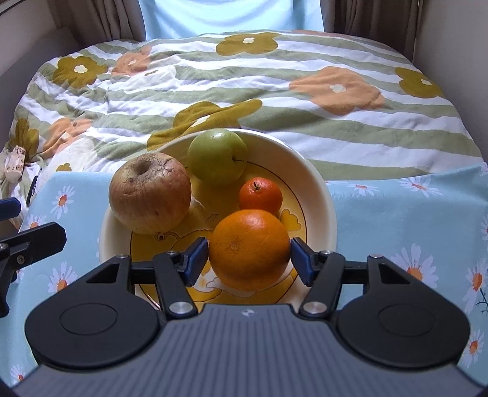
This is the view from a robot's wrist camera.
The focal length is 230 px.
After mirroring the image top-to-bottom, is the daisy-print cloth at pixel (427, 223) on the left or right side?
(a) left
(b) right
(b)

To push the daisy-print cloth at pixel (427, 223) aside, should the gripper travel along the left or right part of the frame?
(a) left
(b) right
(b)

